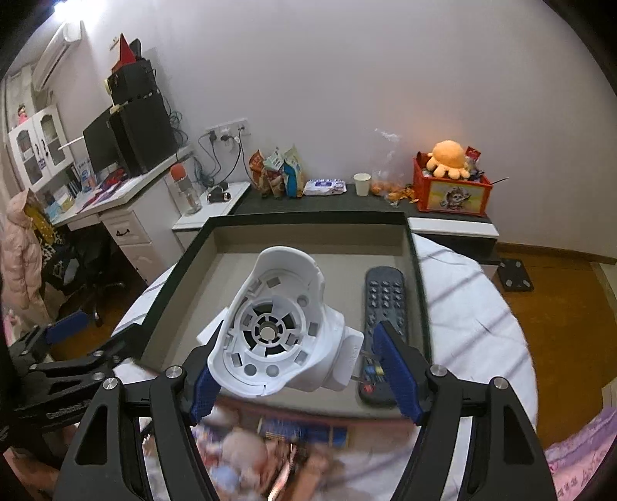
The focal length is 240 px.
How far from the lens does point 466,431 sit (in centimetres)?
13.4

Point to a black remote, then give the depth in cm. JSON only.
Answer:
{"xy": [382, 305], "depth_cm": 23.0}

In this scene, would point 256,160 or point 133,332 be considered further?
point 256,160

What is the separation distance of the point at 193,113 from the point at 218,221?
1066 millimetres

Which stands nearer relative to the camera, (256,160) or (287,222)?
(287,222)

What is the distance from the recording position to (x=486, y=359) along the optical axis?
0.177 metres

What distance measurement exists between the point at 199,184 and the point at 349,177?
82.1 cm

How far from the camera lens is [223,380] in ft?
0.232

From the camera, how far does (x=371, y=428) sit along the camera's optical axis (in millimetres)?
163

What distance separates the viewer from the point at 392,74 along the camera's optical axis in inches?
27.28

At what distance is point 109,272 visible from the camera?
1436mm

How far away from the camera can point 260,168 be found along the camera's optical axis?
3.416 feet

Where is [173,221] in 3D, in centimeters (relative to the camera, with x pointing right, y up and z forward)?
(-64.9, 21.4, 104.4)

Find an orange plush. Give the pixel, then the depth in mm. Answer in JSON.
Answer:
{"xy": [447, 157], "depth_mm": 739}

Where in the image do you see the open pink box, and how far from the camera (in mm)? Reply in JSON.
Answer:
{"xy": [309, 220], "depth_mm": 310}

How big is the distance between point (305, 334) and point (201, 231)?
27.7 centimetres

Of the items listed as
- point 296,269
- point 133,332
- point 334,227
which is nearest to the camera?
point 296,269

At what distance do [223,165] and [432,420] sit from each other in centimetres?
133.6

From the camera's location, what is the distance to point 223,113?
37.84 inches

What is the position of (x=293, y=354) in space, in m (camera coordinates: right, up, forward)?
(-0.004, -0.034, 0.085)
